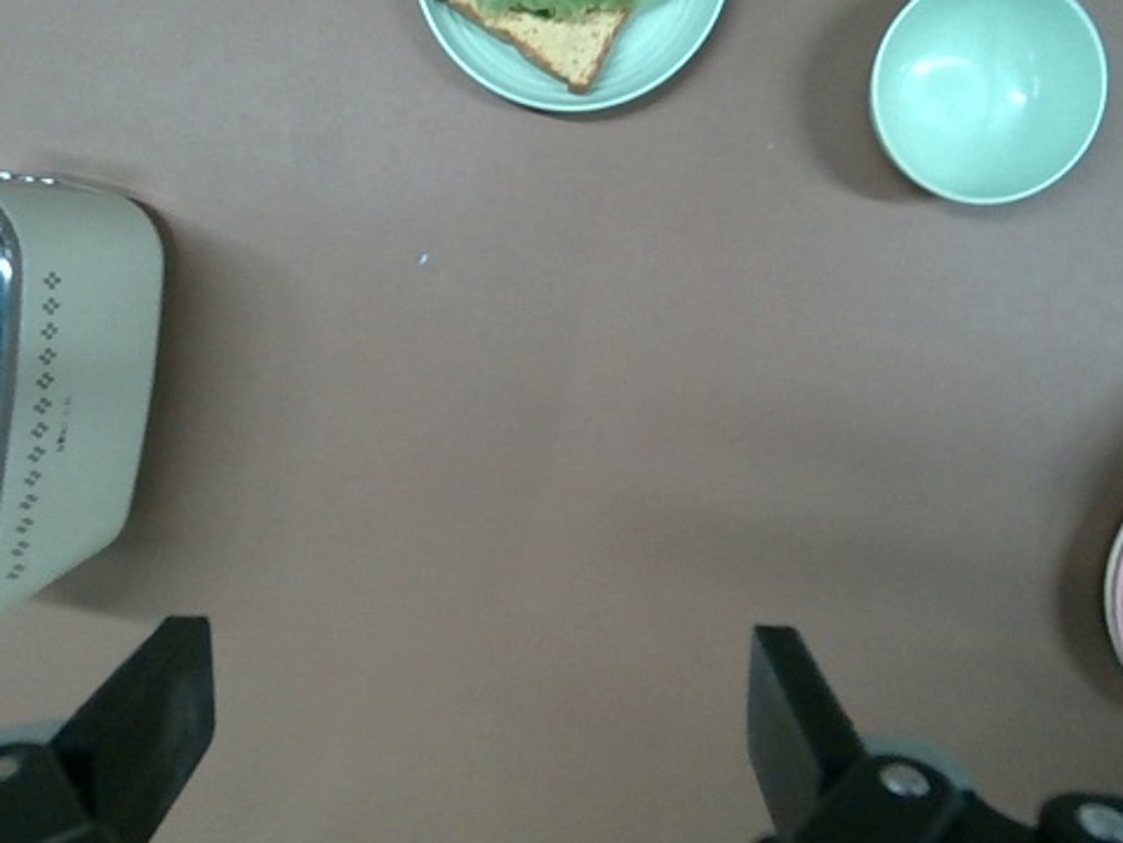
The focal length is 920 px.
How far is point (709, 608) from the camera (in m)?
0.61
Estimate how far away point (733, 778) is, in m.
0.62
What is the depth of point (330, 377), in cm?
61.3
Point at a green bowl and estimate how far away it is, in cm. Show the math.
Location: (989, 71)
Edges: (872, 85), (1105, 85)
Size in the image = 1105 − 872 = 233 px
Actual size ≈ 13.2 cm
Distance from the camera = focal length × actual size / size in the image = 920 × 13.2 / 233 = 52.1 cm
